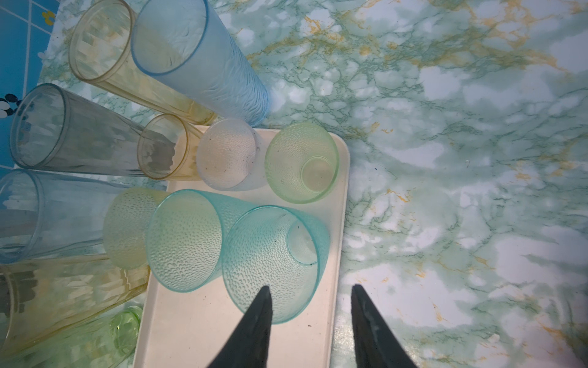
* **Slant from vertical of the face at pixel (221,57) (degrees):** 4 deg
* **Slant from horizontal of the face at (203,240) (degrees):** 2 deg
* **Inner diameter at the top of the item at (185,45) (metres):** 0.077 metres
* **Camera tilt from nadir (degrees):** 19 deg
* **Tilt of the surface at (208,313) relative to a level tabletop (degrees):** 1 deg
